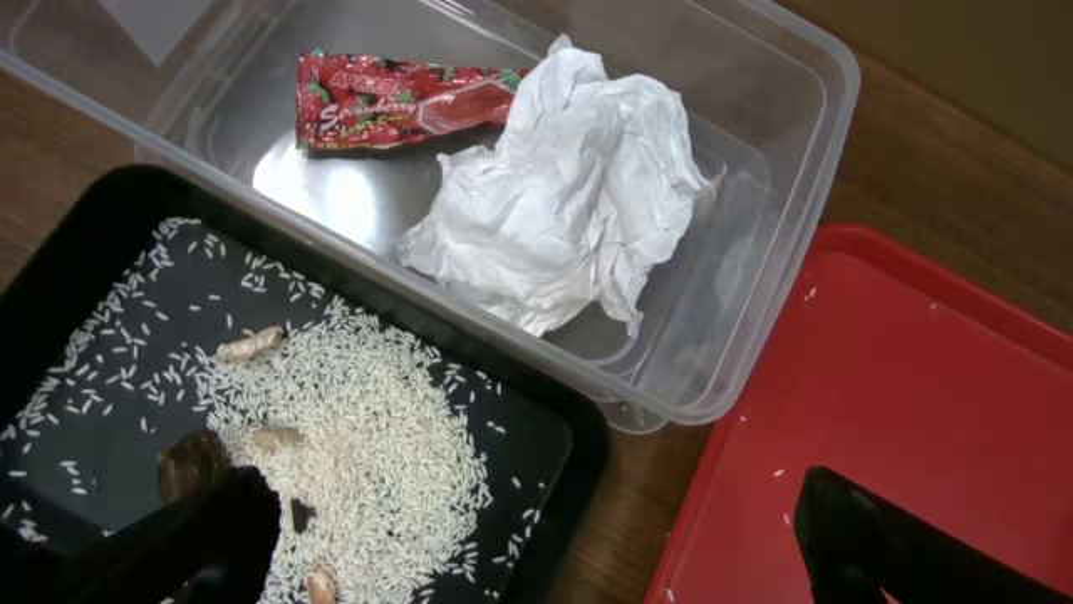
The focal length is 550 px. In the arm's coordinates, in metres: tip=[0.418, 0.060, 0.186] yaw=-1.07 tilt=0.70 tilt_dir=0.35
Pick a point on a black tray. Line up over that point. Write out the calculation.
Black tray: pixel (549, 452)
Spot straight below the gripper: (487, 453)
Error right in the picture ≈ 0.033 m
Error up in the picture ≈ 0.001 m
Picture right, in the arm's axes = (cos(yaw), sin(yaw)) = (cos(-1.07), sin(-1.07)) = (0.480, -0.877)
Picture up, in the arm's axes = (-sin(yaw), cos(yaw)) = (0.877, 0.480)
Move = error right × picture right + error up × picture up = 0.033 × (0.480, -0.877) + 0.001 × (0.877, 0.480) = (0.017, -0.028) m
Target = tip + move = (0.418, 0.060) + (0.017, -0.028) = (0.435, 0.032) m
Length of the move = √(0.017² + (-0.028)²) = 0.033 m
Already lined up (within 0.02 m)? 0.033 ≥ 0.02, so no
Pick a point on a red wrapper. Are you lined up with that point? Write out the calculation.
Red wrapper: pixel (381, 103)
Spot straight below the gripper: (487, 453)
Error right in the picture ≈ -0.065 m
Error up in the picture ≈ 0.189 m
Picture right, in the arm's axes = (cos(yaw), sin(yaw)) = (cos(-1.07), sin(-1.07)) = (0.480, -0.877)
Picture up, in the arm's axes = (-sin(yaw), cos(yaw)) = (0.877, 0.480)
Move = error right × picture right + error up × picture up = -0.065 × (0.480, -0.877) + 0.189 × (0.877, 0.480) = (0.135, 0.148) m
Target = tip + move = (0.418, 0.060) + (0.135, 0.148) = (0.553, 0.208) m
Length of the move = √(0.135² + 0.148²) = 0.200 m
Lined up (within 0.02 m)? 0.200 ≥ 0.02, so no
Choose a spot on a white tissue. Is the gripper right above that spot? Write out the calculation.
White tissue: pixel (554, 223)
Spot straight below the gripper: (487, 453)
Error right in the picture ≈ 0.027 m
Error up in the picture ≈ 0.110 m
Picture right, in the arm's axes = (cos(yaw), sin(yaw)) = (cos(-1.07), sin(-1.07)) = (0.480, -0.877)
Picture up, in the arm's axes = (-sin(yaw), cos(yaw)) = (0.877, 0.480)
Move = error right × picture right + error up × picture up = 0.027 × (0.480, -0.877) + 0.110 × (0.877, 0.480) = (0.109, 0.029) m
Target = tip + move = (0.418, 0.060) + (0.109, 0.029) = (0.527, 0.089) m
Length of the move = √(0.109² + 0.029²) = 0.113 m
Lined up (within 0.02 m)? 0.113 ≥ 0.02, so no
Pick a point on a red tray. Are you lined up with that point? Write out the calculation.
Red tray: pixel (907, 393)
Spot straight below the gripper: (487, 453)
Error right in the picture ≈ 0.246 m
Error up in the picture ≈ 0.035 m
Picture right, in the arm's axes = (cos(yaw), sin(yaw)) = (cos(-1.07), sin(-1.07)) = (0.480, -0.877)
Picture up, in the arm's axes = (-sin(yaw), cos(yaw)) = (0.877, 0.480)
Move = error right × picture right + error up × picture up = 0.246 × (0.480, -0.877) + 0.035 × (0.877, 0.480) = (0.149, -0.199) m
Target = tip + move = (0.418, 0.060) + (0.149, -0.199) = (0.567, -0.139) m
Length of the move = √(0.149² + (-0.199)²) = 0.249 m
Lined up (within 0.02 m)? 0.249 ≥ 0.02, so no
